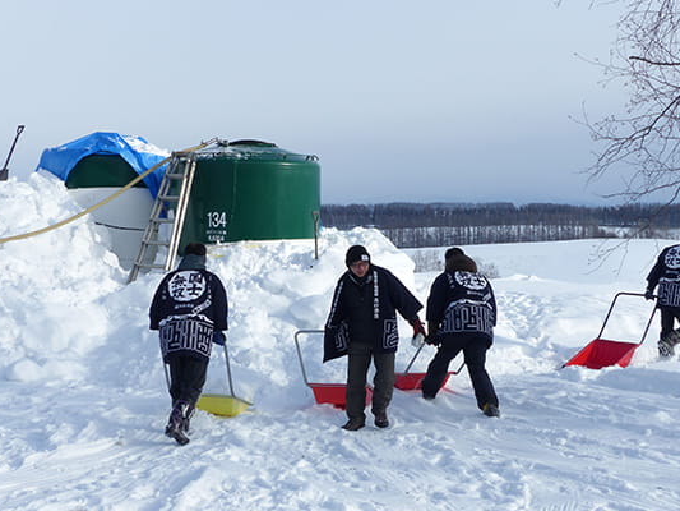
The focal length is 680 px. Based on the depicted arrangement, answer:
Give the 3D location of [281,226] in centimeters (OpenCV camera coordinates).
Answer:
(-91, -44, 1056)

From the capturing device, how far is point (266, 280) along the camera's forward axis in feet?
30.7

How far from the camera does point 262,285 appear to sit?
935cm

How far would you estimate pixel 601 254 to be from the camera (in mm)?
6793

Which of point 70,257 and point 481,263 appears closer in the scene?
point 70,257

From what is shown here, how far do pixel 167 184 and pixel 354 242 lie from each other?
3.10 m

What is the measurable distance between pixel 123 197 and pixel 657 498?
9508mm

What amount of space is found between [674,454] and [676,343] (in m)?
4.44

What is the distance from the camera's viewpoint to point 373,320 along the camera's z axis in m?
5.71

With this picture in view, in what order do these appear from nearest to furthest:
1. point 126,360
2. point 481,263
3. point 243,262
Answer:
1. point 126,360
2. point 243,262
3. point 481,263

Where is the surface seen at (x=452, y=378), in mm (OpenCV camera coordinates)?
(1227, 1345, 7427)

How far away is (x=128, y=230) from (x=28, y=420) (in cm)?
575

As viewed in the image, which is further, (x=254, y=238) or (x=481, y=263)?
(x=481, y=263)

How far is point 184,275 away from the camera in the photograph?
5731 mm

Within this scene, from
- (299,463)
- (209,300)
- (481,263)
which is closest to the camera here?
(299,463)

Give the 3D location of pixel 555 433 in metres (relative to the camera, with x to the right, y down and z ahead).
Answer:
(1.68, 1.39, 5.28)

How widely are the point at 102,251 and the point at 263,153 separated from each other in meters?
2.93

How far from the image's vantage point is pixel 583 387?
666cm

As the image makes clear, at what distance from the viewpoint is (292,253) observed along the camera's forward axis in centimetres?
1010

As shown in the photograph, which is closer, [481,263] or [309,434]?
[309,434]

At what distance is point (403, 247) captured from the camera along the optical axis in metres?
73.6

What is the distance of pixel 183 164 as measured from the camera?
35.6 feet

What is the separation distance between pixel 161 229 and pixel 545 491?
8321mm
